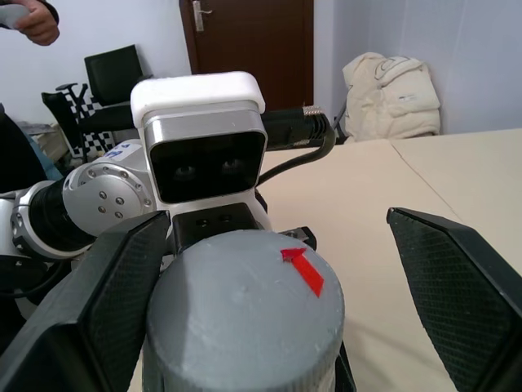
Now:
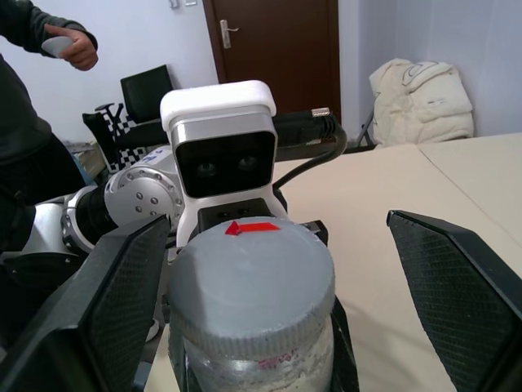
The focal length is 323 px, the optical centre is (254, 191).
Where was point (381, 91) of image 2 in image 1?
[353, 84]
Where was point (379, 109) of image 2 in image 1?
[351, 102]
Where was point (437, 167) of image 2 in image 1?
[408, 162]
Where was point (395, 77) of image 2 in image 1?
[368, 70]
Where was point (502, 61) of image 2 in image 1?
[469, 61]
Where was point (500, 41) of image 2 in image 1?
[468, 41]
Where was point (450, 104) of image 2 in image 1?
[420, 101]
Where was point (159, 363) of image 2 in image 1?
hidden
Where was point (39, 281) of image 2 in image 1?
out of view
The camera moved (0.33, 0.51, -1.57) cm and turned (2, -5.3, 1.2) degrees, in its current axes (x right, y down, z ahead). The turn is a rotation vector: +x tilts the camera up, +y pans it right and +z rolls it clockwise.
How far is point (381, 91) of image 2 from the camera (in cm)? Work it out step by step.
Match in image 1: (353, 84)
Lens distortion: small
With the camera's turn undone = (353, 84) rotated by (-2, 5.3, -1.2) degrees = (383, 91)
Disparity in x = 383 - 381 = 2 px, too small to triangulate
Depth ≈ 129.3 cm
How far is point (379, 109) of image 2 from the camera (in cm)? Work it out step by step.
Match in image 1: (351, 102)
Lens distortion: small
With the camera's turn undone = (351, 102) rotated by (-2, 5.3, -1.2) degrees = (382, 109)
Disparity in x = 382 - 379 = 3 px, too small to triangulate
Depth ≈ 127.0 cm
